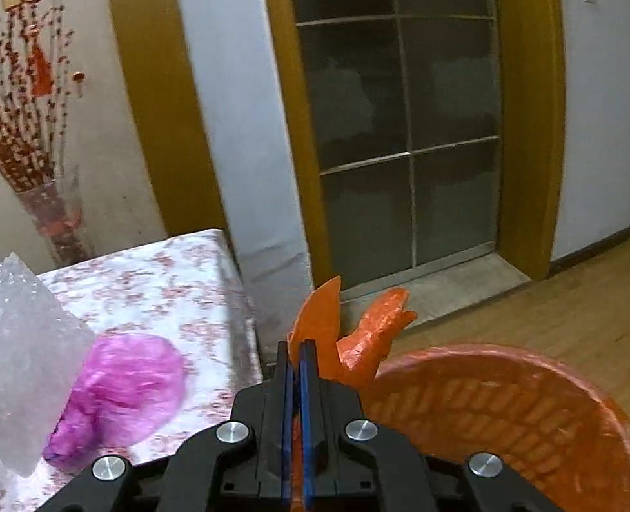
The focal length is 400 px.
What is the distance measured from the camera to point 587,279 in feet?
4.98

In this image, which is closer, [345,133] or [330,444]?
[330,444]

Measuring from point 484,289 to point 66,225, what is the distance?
5.041 ft

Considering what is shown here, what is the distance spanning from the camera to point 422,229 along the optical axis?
64.01 inches

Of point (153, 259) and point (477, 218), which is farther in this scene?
point (477, 218)

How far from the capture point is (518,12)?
1.15 m

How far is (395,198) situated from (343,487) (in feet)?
4.95

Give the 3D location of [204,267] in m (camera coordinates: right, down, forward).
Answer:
(-0.145, 0.016, 0.513)

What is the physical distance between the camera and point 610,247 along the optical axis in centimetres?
169.0

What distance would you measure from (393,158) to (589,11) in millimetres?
1070

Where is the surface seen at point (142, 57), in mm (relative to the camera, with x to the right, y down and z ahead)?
(-393, -461, 776)

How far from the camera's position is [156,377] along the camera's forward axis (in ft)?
1.03

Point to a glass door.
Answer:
[396, 61]

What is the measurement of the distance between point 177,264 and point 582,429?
0.52 m

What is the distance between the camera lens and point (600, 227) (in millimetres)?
1594

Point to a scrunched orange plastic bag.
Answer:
(367, 345)

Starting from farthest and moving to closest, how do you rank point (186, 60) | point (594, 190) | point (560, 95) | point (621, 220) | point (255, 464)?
point (621, 220) → point (594, 190) → point (560, 95) → point (186, 60) → point (255, 464)

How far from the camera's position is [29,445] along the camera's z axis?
0.547ft

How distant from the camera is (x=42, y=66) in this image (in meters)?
0.33
